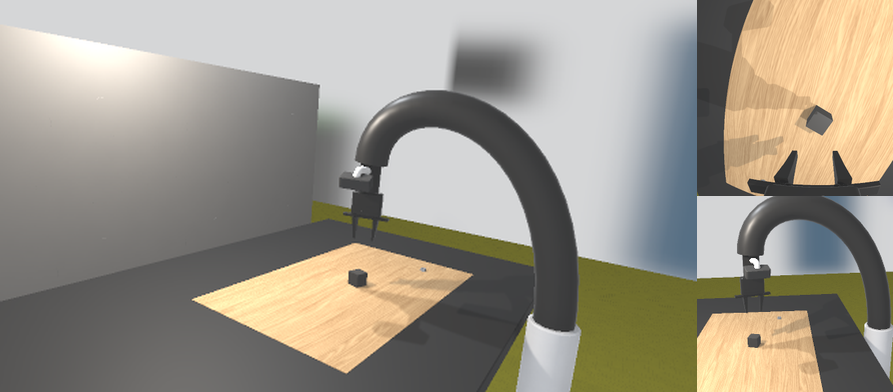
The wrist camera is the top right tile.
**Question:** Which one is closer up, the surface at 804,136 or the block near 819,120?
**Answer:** block near 819,120

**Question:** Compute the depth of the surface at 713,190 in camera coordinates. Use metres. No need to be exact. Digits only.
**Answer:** 0.36

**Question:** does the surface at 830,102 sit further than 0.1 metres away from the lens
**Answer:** yes

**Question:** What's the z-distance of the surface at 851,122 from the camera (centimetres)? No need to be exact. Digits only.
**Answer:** 23

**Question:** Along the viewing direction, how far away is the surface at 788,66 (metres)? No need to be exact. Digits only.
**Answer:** 0.23

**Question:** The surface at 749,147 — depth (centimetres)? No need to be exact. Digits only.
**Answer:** 28

